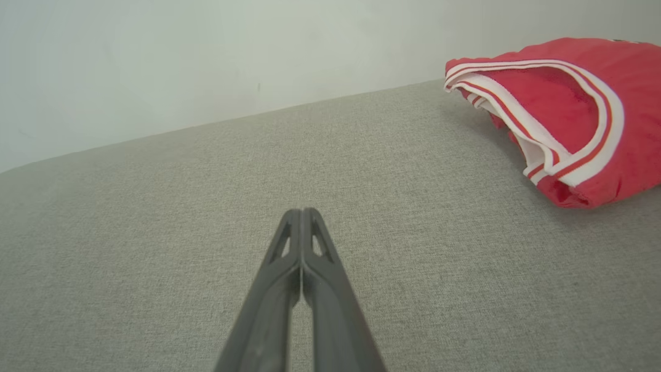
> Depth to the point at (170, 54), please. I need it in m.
0.573
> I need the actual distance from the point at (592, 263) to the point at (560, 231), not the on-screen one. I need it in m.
0.026
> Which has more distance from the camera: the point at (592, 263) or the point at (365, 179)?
point at (365, 179)
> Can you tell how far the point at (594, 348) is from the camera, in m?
0.143
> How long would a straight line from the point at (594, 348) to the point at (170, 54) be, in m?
0.695
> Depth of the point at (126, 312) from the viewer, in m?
0.192
